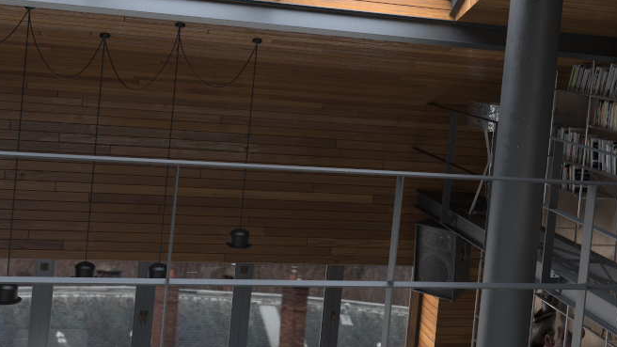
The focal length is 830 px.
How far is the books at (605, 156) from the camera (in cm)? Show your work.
Edges: (606, 139), (604, 171)
Real size ~ 25.4 cm
Size in pixels = sqrt((606 - 604)**2 + (171 - 139)**2) = 32 px
Depth = focal length * real size / size in pixels = 830 * 25.4 / 32 = 658.8 cm
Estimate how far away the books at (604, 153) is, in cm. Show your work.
Edges: (602, 138), (603, 170)
Real size ~ 25.4 cm
Size in pixels = sqrt((603 - 602)**2 + (170 - 138)**2) = 32 px
Depth = focal length * real size / size in pixels = 830 * 25.4 / 32 = 658.8 cm
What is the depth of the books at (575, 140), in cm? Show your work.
Edges: (575, 128), (573, 162)
Real size ~ 29.0 cm
Size in pixels = sqrt((575 - 573)**2 + (162 - 128)**2) = 34 px
Depth = focal length * real size / size in pixels = 830 * 29.0 / 34 = 707.9 cm
